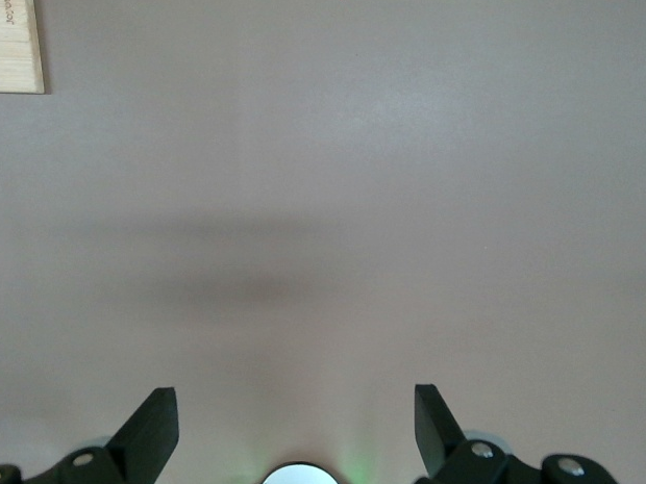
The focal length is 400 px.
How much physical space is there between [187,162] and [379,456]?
0.580m

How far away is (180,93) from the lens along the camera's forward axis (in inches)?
22.29

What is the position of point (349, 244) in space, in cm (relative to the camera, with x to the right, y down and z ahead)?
(4.0, 0.3, 61.0)

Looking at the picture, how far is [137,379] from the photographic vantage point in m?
0.667

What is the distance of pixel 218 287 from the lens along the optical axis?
629mm

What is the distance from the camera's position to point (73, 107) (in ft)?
1.878

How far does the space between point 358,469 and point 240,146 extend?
0.580 m

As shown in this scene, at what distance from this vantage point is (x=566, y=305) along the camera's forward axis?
62.4 centimetres

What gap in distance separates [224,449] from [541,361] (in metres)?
0.553

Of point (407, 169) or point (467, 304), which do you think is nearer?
point (407, 169)

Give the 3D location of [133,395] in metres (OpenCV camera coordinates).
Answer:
(-0.320, 0.259, 0.674)

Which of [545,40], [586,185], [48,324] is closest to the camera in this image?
[545,40]

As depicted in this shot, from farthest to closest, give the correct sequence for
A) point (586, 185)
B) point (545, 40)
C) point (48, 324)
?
1. point (48, 324)
2. point (586, 185)
3. point (545, 40)

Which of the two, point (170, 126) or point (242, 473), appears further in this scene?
point (242, 473)

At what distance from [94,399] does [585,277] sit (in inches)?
32.38

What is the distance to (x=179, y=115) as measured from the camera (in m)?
0.572

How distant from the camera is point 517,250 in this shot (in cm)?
60.7

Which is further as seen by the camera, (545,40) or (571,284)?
(571,284)

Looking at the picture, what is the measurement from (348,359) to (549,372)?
12.95 inches

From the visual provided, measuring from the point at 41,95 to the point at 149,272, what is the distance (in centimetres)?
29.2

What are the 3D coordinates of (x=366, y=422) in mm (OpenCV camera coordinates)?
(73, 305, 677)

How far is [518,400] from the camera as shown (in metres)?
0.662

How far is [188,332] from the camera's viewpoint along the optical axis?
646mm
